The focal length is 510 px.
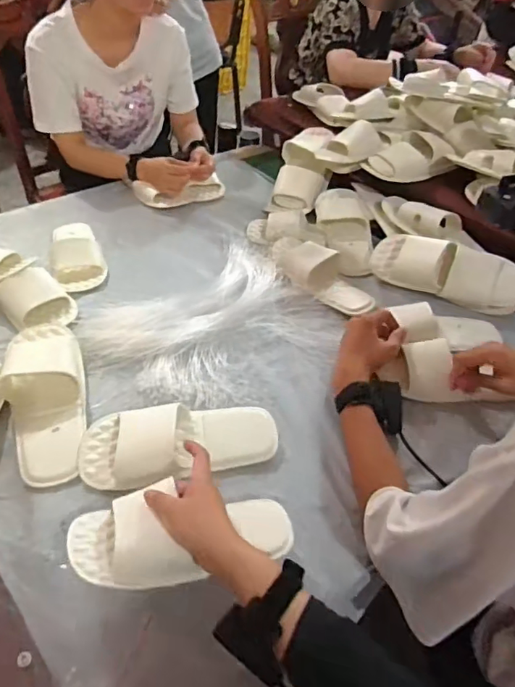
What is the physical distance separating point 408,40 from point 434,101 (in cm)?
60.7

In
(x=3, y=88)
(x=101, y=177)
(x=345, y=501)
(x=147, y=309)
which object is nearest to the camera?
(x=345, y=501)

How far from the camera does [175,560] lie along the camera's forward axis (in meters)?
0.515

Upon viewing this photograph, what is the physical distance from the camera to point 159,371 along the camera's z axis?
76.1 centimetres

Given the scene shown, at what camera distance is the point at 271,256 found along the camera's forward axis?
0.939m

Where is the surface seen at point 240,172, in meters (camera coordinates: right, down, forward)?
(-0.039, -0.403, 1.158)

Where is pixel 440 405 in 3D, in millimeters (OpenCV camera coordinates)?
(254, 83, 737)

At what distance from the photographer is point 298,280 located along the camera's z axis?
0.900 metres

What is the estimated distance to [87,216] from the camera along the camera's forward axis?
101.3 cm

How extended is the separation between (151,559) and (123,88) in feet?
3.329

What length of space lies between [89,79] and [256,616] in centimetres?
107.7

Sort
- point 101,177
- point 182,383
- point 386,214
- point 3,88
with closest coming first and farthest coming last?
point 182,383 → point 386,214 → point 101,177 → point 3,88

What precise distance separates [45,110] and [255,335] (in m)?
0.732

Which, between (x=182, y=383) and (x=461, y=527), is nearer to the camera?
(x=461, y=527)

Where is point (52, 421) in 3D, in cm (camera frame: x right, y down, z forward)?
(-27.6, 10.2, 68.7)

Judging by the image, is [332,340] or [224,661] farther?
[332,340]

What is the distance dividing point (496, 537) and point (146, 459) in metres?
0.381

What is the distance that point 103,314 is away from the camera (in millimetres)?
813

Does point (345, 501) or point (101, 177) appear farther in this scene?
point (101, 177)

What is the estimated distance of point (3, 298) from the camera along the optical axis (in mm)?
810

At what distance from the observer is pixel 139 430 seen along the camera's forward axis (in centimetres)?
64.9

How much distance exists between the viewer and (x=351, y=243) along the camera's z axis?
3.194 feet

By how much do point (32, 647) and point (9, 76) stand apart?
1.433 meters
